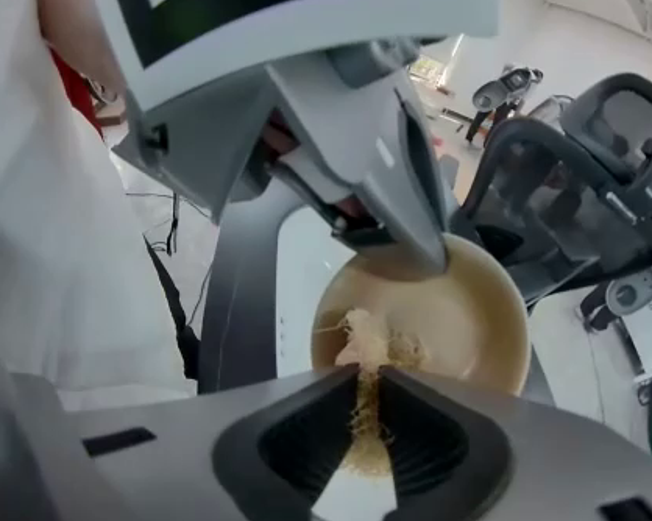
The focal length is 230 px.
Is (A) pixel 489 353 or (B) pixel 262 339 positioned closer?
(A) pixel 489 353

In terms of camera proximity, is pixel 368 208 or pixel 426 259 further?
pixel 426 259

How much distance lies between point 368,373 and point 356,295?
0.180ft

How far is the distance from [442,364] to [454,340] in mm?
16

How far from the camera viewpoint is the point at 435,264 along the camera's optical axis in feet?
0.39

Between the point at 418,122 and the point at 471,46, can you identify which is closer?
the point at 418,122

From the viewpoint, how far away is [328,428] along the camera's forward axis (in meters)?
0.07

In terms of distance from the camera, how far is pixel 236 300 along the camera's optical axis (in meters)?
0.28

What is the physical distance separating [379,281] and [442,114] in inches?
163.13

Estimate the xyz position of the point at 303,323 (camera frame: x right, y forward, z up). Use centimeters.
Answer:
(-2.8, 28.2, -7.5)

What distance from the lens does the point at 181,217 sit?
1.29 m

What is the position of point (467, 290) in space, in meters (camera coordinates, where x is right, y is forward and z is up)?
(0.084, 0.124, -0.019)

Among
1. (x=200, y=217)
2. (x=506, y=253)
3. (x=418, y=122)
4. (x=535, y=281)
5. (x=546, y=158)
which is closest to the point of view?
(x=418, y=122)

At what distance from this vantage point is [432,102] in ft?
9.25

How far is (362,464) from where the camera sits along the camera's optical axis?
0.08 m

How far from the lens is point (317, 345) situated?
0.463 ft

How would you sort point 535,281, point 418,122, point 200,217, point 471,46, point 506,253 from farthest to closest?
point 471,46 → point 200,217 → point 506,253 → point 535,281 → point 418,122

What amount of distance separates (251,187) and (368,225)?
0.06 m

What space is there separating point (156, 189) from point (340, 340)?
172.0cm

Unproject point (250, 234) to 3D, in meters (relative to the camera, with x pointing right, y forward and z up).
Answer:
(-0.109, 0.340, 0.036)

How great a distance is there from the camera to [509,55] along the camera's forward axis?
2144 millimetres

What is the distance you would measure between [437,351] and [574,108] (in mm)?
479

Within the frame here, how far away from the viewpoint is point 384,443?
75 millimetres
